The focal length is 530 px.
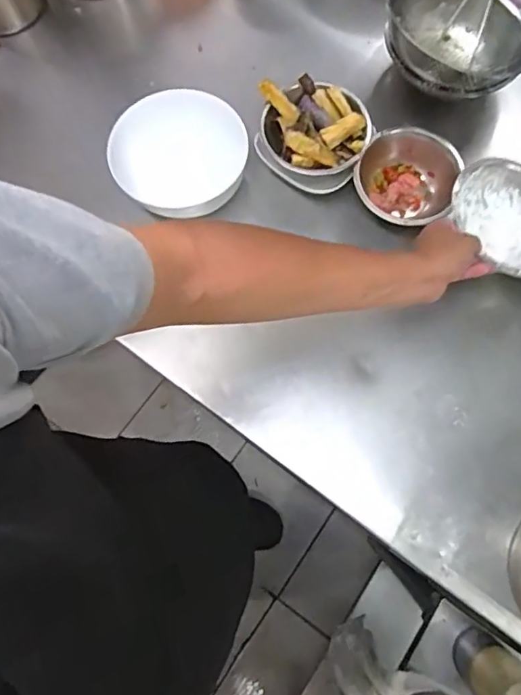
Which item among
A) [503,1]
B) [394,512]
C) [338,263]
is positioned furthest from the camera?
[503,1]

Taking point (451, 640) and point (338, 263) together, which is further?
point (451, 640)

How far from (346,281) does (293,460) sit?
297mm

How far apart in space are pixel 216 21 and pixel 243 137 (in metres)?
0.294

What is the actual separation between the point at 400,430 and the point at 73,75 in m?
0.767

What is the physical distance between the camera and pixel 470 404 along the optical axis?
0.688 m

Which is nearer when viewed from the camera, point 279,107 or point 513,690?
point 513,690

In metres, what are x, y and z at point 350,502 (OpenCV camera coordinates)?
(0.121, 0.195, 0.688)

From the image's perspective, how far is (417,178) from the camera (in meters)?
0.772

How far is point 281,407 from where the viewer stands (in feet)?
2.355

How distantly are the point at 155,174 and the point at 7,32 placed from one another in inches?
16.76

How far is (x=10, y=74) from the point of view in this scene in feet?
2.930

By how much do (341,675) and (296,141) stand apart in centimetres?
77.2

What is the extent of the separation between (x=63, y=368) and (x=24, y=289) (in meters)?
1.413

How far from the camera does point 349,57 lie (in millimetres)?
838

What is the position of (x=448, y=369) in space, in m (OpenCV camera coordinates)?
(0.260, 0.029, 0.700)

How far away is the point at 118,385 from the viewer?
1616 mm

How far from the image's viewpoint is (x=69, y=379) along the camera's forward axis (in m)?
1.604

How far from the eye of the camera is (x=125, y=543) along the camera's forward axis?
0.798 metres

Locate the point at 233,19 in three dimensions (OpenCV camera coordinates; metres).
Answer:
(-0.041, -0.556, 0.877)

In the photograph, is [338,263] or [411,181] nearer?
[338,263]

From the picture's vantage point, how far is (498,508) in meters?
0.656

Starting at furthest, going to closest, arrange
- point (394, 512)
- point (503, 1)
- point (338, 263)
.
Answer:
point (503, 1) > point (394, 512) > point (338, 263)
